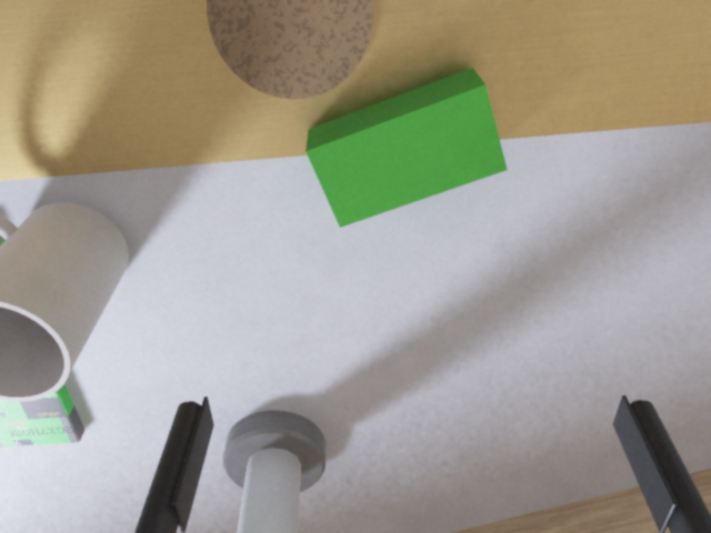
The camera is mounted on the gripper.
Q: Find the distance between the block at x=407, y=148 and the camera. Report lengths in cm.
A: roughly 34.4 cm
Q: What is the distance between the camera and the surface at x=380, y=259? Report lengths in cm.
A: roughly 43.1 cm
Q: What's the z-distance of the mug at x=54, y=291 from the camera? Report lengths in cm.
A: roughly 33.0 cm
